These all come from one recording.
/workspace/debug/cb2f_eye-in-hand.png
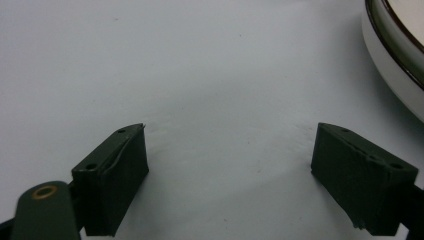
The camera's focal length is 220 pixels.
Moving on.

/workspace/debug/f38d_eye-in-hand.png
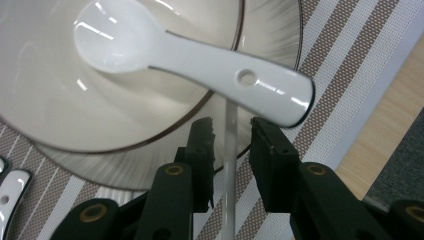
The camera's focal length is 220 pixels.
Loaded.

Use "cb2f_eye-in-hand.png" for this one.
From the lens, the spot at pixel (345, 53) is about 13.8 centimeters away.
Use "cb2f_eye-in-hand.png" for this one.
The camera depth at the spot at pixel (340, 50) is 14.0 centimeters.
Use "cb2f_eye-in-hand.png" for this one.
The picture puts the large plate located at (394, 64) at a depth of 9.0 centimeters.
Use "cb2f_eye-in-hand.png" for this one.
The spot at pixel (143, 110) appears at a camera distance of 11.8 centimeters.
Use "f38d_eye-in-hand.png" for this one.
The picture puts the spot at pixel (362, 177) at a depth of 16.6 centimeters.
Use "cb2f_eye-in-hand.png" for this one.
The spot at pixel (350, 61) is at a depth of 13.5 centimeters.
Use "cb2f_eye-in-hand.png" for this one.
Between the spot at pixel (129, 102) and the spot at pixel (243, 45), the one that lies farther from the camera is the spot at pixel (243, 45).
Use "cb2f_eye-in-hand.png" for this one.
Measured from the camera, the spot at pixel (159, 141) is 10.9 centimeters away.
